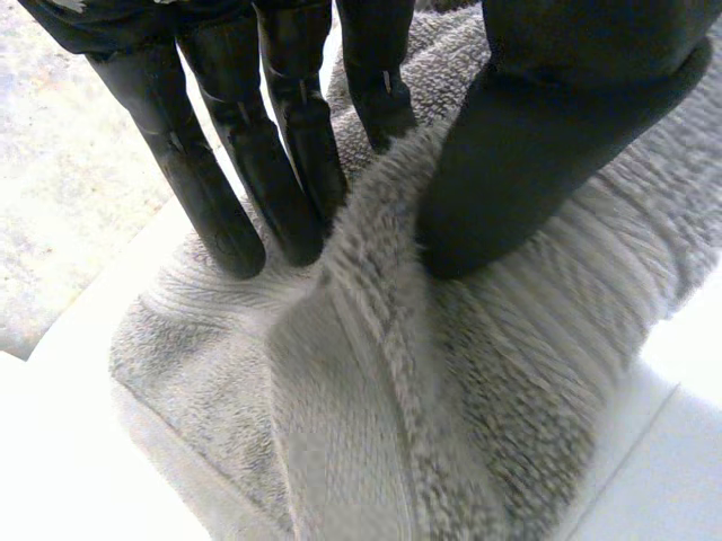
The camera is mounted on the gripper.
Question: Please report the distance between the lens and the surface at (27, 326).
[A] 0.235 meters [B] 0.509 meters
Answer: B

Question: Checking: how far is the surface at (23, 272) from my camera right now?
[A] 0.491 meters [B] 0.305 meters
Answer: A

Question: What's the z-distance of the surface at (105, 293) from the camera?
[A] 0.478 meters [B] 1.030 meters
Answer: A

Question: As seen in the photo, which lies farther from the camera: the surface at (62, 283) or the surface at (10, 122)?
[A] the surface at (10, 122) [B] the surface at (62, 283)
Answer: B

